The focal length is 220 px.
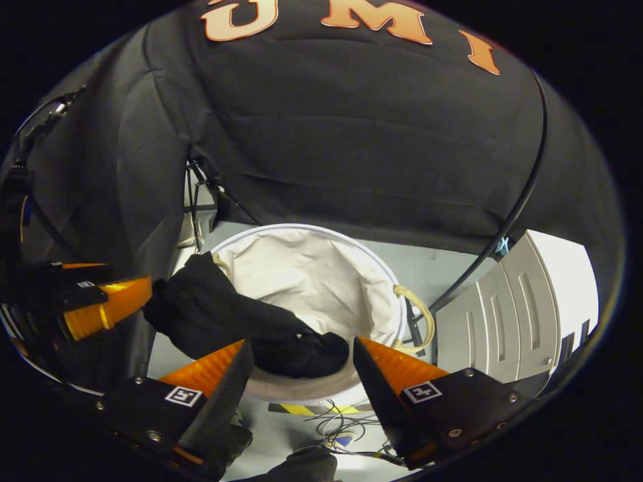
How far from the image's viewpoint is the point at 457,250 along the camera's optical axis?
3.342ft

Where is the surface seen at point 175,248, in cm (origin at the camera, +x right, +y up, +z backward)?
(-77.4, -4.3, -95.1)

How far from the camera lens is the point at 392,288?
39.3cm

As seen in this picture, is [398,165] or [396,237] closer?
[398,165]

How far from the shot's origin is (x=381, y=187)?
2.757 ft

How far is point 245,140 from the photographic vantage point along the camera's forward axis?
0.74m

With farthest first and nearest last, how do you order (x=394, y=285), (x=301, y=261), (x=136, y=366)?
1. (x=136, y=366)
2. (x=301, y=261)
3. (x=394, y=285)

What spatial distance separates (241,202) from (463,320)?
109.8 centimetres

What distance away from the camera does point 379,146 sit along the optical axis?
27.84 inches

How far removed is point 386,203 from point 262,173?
55.3cm

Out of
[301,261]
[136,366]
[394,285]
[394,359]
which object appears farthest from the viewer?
[136,366]

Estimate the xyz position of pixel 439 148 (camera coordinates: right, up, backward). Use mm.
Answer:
(456, 396, -658)

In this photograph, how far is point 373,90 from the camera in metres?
0.53

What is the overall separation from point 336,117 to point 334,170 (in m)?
0.24

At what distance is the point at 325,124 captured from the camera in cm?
67.0

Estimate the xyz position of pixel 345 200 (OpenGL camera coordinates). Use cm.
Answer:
(10.9, 20.0, -91.7)

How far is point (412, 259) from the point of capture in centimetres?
99.8

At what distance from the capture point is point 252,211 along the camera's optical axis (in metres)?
1.03

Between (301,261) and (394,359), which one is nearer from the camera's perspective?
(394,359)

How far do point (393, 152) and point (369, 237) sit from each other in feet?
1.60

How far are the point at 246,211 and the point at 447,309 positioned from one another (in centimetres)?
100.2

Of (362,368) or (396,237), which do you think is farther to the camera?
(396,237)

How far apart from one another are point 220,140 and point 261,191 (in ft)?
1.07
